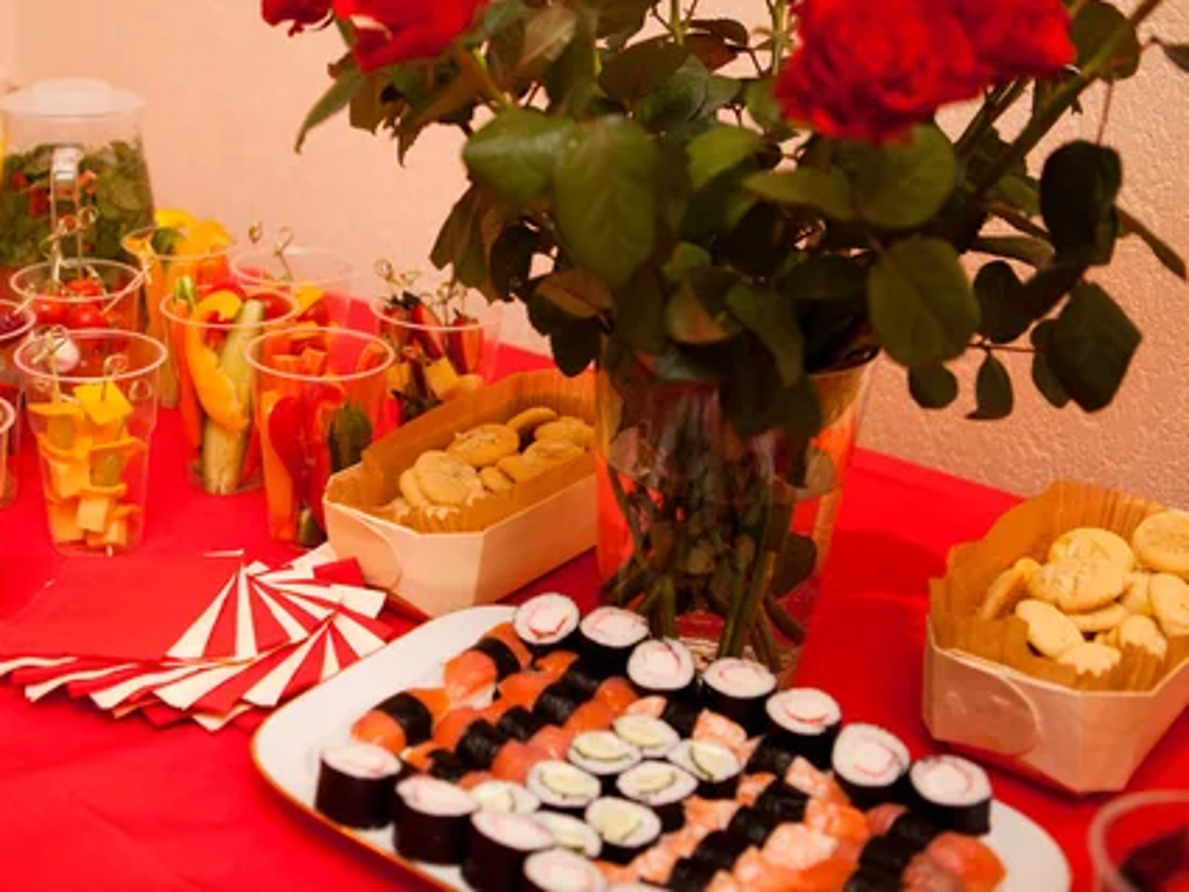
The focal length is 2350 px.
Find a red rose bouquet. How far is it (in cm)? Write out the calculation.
Position in the image: (759, 149)
Endpoints: (264, 15), (1179, 267)
Span in the image = sqrt((1179 - 264)^2 + (267 - 15)^2) = 949 px
Physical span ≈ 42.0 cm
Distance = focal length * physical span / span in the image = 2350 * 42.0 / 949 = 104.0 cm
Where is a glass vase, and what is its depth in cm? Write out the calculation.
Position in the image: (720, 513)
Endpoints: (695, 384), (748, 655)
Span in the image = sqrt((748 - 695)^2 + (655 - 384)^2) = 276 px
Physical span ≈ 13.1 cm
Distance = focal length * physical span / span in the image = 2350 * 13.1 / 276 = 111.5 cm
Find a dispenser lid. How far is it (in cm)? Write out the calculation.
Position in the image: (71, 99)
Endpoints: (1, 102), (144, 102)
Span in the image = 144 - 1 = 143 px
Physical span ≈ 9.3 cm
Distance = focal length * physical span / span in the image = 2350 * 9.3 / 143 = 152.8 cm
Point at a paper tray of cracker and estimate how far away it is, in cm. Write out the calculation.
Position in the image: (474, 493)
Endpoints: (339, 555), (591, 426)
Span in the image = sqrt((591 - 339)^2 + (555 - 426)^2) = 283 px
Physical span ≈ 14.8 cm
Distance = focal length * physical span / span in the image = 2350 * 14.8 / 283 = 122.9 cm
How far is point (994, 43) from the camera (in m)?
0.942
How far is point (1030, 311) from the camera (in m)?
1.042
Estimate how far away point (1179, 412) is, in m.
1.440
